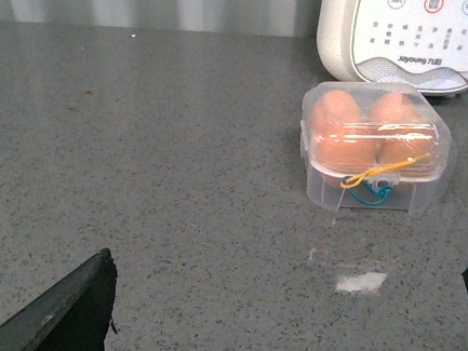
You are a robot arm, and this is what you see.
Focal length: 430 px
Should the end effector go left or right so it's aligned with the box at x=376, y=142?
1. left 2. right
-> 2. right
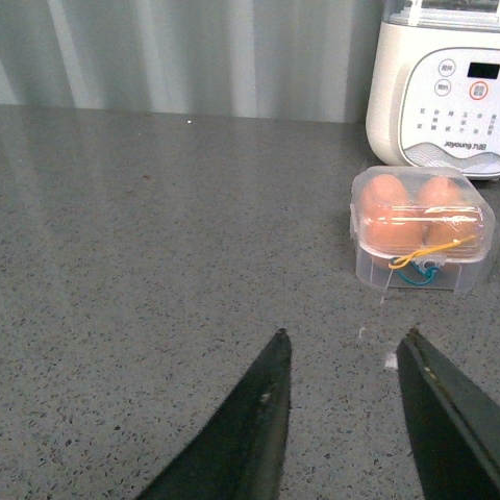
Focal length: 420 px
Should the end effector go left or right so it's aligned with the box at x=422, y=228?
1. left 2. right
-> 2. right
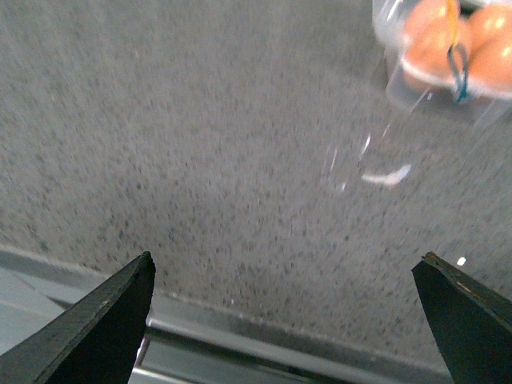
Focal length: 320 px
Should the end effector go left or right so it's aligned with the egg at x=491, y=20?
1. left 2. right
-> 2. right
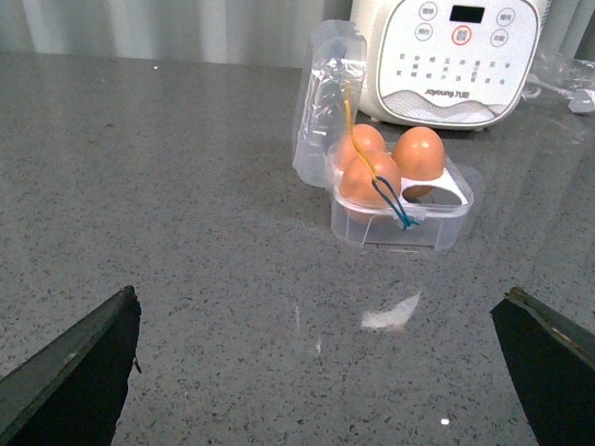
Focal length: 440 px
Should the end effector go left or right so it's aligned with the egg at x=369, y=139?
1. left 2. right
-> 2. right
